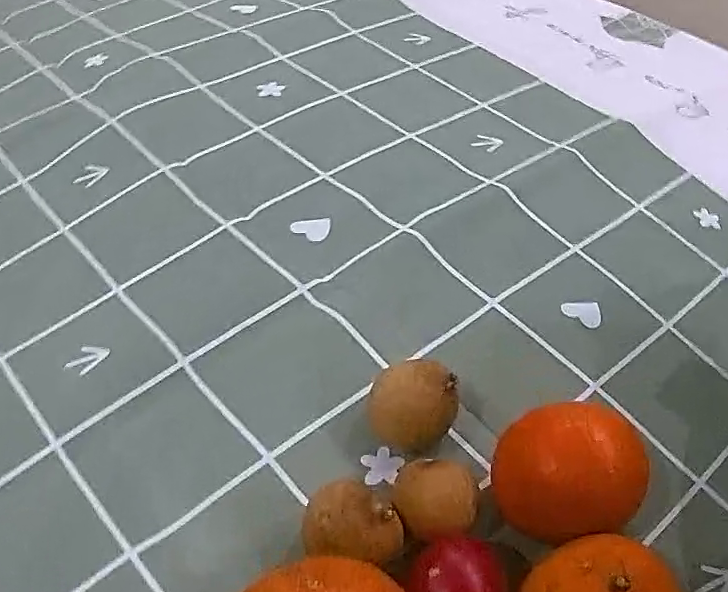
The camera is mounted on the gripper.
Which one is more distant from the lens: the spot at pixel (583, 104) or the spot at pixel (350, 467)? the spot at pixel (583, 104)
What is the depth value of the spot at pixel (660, 479)? approx. 8.6 in
Looking at this photo, is the spot at pixel (457, 519) or the spot at pixel (281, 363) farther from where the picture was taken? the spot at pixel (281, 363)
So how far is the spot at pixel (173, 222) from the spot at pixel (281, 363)? approx. 3.3 in
The spot at pixel (351, 31) is how far from the spot at pixel (583, 104)? approx. 5.3 in
Let me know the depth of the spot at pixel (351, 31). approx. 16.0 in
Now find how far the spot at pixel (350, 467) is from the spot at pixel (457, 519). approx. 1.6 in
